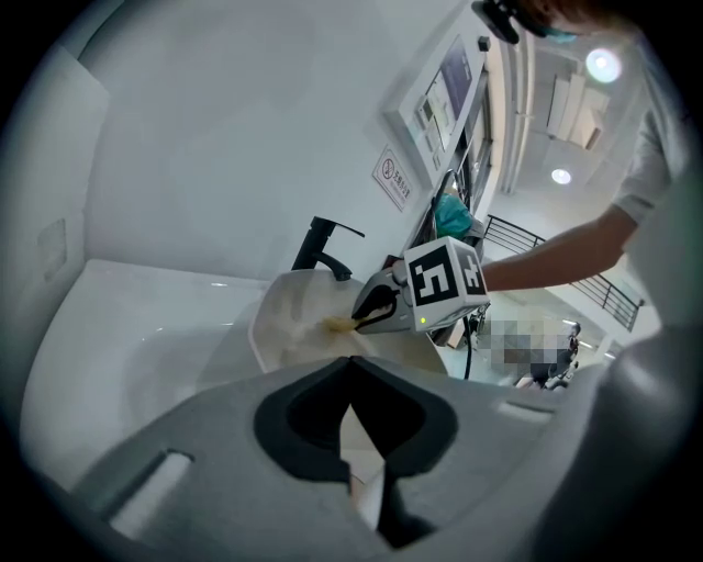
3D distance between pixel (311, 232) and pixel (297, 328) - 0.171 m
measured depth of pixel (223, 298) - 0.227 m
pixel (242, 330) depth from viewpoint - 0.207 m
pixel (274, 274) vs pixel (415, 233) nearer camera - pixel (274, 274)
depth at pixel (234, 273) - 0.295 m
distance pixel (274, 274) to pixel (242, 330) - 0.183 m
